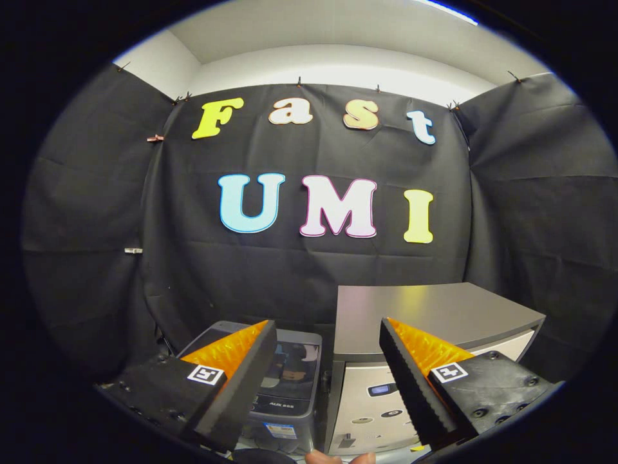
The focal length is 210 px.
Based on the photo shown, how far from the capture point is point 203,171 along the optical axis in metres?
0.959

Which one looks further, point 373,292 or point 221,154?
point 221,154

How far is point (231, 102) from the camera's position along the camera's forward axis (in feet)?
3.260

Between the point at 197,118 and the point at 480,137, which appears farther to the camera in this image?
the point at 197,118

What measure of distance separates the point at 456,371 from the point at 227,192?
105.1 cm

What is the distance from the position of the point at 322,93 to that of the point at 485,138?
3.163 feet

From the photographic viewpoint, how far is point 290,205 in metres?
0.953

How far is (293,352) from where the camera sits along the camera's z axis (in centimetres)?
48.1

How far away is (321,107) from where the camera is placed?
3.264ft

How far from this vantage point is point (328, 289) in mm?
919

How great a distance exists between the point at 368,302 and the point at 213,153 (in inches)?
42.06

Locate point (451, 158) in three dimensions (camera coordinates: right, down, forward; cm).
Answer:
(76.5, -48.2, 89.9)

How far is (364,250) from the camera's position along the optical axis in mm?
939

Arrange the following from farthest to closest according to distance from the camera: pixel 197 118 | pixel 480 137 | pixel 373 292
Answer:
pixel 197 118, pixel 480 137, pixel 373 292

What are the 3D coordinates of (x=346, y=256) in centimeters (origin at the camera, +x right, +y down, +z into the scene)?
(16.9, 12.8, 93.6)

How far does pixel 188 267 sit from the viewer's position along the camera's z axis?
3.029ft

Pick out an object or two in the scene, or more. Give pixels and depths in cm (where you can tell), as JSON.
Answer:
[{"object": "small washing machine", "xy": [292, 380], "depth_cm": 36.6}, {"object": "grey-topped cabinet", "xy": [434, 310]}]

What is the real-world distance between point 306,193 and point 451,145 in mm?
889
